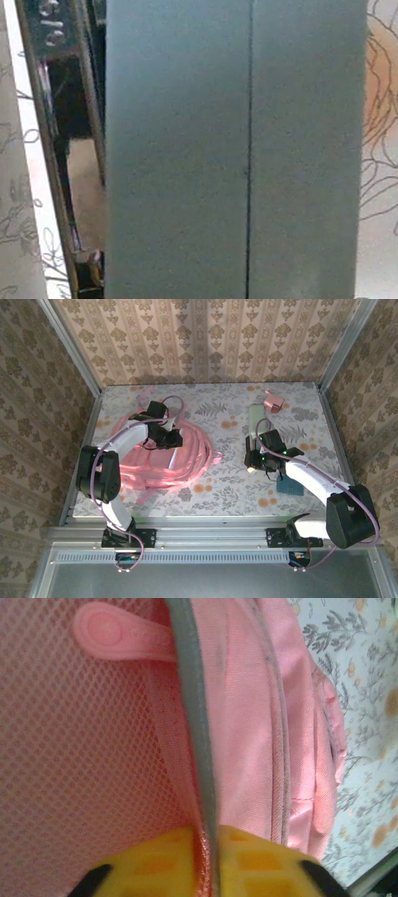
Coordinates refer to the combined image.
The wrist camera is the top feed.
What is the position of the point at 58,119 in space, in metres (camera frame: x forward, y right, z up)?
(0.076, -0.021, 0.004)

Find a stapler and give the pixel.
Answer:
(179, 178)

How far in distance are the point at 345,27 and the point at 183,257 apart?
0.100 feet

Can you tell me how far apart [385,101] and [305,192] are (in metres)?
0.094

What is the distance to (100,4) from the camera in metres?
0.072

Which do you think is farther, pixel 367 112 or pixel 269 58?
pixel 367 112

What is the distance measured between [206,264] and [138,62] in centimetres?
2.4

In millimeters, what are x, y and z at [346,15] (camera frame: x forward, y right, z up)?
(59, 15, 14)

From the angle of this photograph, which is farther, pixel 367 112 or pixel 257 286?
pixel 367 112

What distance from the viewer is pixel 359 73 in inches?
2.35

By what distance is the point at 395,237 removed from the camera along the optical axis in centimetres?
14.3

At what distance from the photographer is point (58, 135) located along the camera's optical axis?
3.03 inches

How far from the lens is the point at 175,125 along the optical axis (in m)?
0.059

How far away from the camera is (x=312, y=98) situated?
59mm

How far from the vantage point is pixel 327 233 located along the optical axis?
0.060 meters

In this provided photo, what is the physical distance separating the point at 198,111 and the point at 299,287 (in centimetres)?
2.3

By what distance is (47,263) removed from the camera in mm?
162
